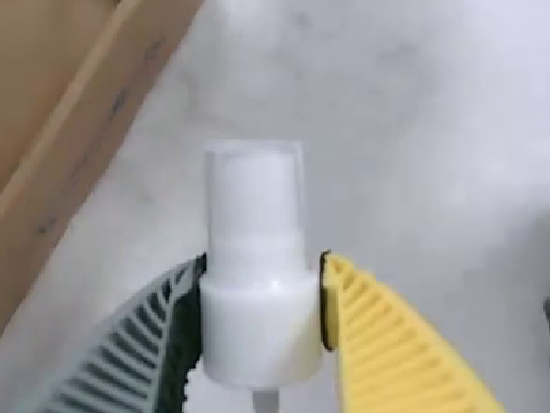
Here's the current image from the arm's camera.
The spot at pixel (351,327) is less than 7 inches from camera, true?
yes

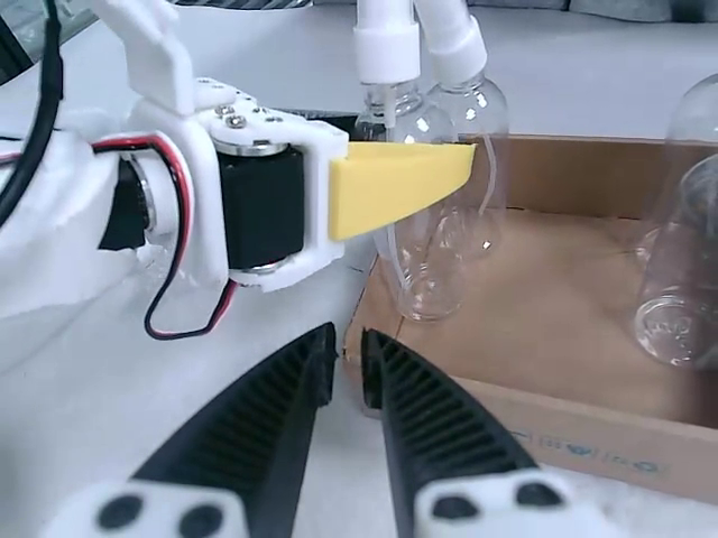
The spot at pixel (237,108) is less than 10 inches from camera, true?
yes

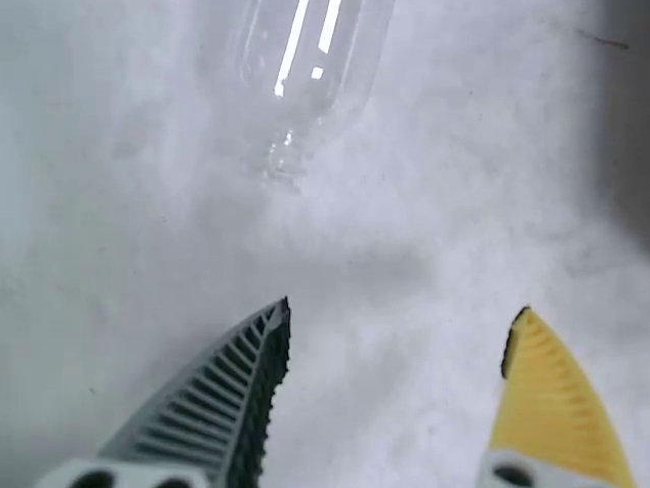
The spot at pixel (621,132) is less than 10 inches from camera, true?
yes

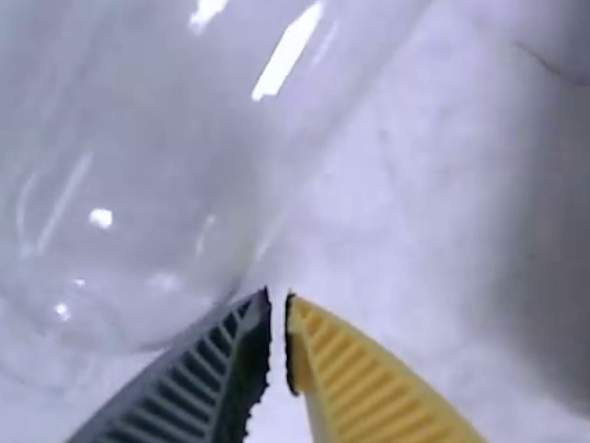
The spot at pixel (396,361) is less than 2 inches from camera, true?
no

